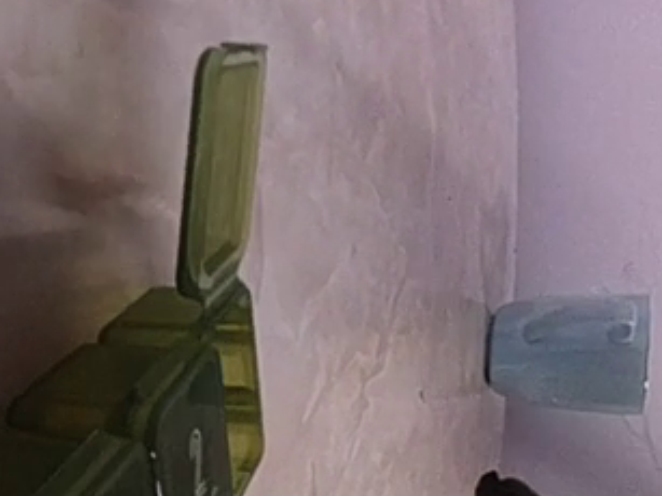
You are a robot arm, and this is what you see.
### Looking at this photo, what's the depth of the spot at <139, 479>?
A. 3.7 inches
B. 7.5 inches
A

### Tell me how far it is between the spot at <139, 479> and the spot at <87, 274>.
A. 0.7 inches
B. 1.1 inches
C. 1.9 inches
C

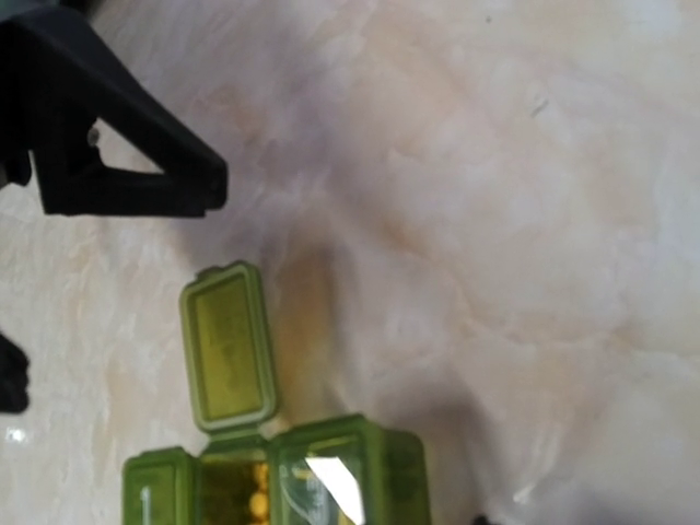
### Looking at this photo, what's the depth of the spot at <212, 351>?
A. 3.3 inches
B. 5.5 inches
B

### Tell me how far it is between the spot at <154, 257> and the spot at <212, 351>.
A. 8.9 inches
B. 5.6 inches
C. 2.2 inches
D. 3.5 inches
D

